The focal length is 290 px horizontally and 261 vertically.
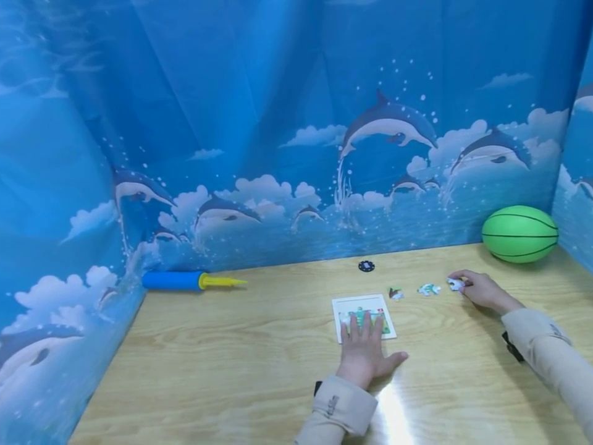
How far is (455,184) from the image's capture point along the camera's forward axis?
64.3 centimetres

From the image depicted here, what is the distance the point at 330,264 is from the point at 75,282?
52.7 cm

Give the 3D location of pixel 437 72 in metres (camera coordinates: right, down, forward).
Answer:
(0.253, -0.298, 0.527)

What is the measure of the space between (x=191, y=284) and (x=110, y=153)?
1.197 ft

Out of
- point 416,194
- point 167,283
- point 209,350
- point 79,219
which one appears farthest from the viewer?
point 167,283

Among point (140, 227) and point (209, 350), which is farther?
point (140, 227)

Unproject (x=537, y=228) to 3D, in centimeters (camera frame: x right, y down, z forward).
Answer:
(47.7, 1.3, 57.8)

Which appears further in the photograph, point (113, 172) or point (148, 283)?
point (148, 283)

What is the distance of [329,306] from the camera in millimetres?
628

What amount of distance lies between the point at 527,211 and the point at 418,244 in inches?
8.97

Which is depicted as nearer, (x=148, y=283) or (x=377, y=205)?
(x=377, y=205)

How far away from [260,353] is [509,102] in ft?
2.332

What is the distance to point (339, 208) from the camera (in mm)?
673

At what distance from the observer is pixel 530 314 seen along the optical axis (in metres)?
0.430

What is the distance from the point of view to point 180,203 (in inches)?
26.57

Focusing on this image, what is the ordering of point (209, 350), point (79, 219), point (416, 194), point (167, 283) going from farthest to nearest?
point (167, 283)
point (416, 194)
point (209, 350)
point (79, 219)

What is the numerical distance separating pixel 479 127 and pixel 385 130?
18.7 centimetres

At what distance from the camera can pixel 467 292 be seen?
551 mm

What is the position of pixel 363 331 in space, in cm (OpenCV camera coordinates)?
(12.7, 22.8, 55.1)

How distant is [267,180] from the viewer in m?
0.626

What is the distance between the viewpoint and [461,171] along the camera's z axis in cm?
62.7

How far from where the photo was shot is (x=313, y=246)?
28.57 inches

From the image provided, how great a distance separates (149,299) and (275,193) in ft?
1.403
